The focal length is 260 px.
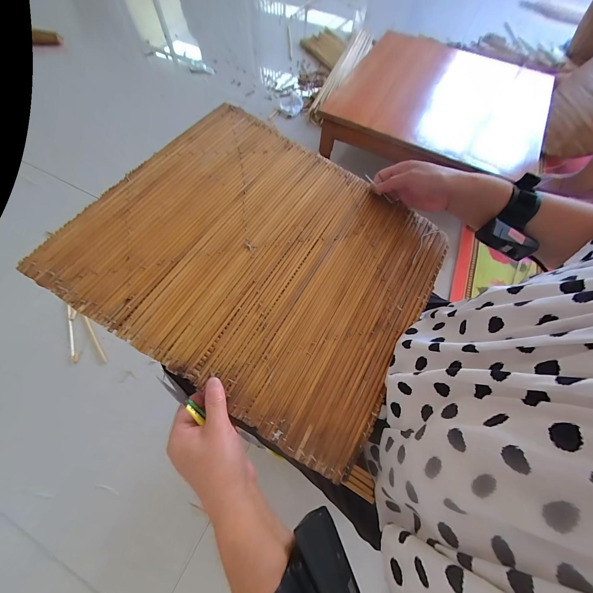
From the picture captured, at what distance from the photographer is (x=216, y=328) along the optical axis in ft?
1.055

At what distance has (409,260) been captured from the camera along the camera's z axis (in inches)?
15.63

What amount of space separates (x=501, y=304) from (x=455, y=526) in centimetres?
19.1

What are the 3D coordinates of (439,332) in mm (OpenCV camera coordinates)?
(178, 45, 321)

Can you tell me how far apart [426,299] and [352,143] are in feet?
2.914

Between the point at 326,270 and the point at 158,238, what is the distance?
230 mm

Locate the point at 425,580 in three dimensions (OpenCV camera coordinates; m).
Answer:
(0.098, 0.216, 0.196)

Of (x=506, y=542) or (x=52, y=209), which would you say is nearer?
(x=506, y=542)

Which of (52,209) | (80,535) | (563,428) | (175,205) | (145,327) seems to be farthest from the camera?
(52,209)

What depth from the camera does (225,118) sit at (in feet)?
1.406

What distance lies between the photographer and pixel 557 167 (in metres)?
1.182

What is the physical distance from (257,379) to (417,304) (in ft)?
0.827

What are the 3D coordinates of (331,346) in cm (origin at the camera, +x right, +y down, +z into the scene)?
(4.5, 6.5, 33.6)

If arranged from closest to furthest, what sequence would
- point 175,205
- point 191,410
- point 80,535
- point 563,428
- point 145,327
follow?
point 563,428 → point 191,410 → point 145,327 → point 175,205 → point 80,535

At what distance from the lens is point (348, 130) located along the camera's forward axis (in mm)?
959

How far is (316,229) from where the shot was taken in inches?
15.38

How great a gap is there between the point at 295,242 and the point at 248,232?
2.67 inches

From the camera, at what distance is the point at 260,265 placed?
1.164 ft

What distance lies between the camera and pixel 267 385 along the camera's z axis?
31.0 cm

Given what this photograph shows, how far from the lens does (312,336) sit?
13.22 inches

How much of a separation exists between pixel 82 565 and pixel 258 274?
0.753 metres

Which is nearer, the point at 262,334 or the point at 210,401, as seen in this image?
the point at 210,401

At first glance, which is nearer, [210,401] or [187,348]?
[210,401]
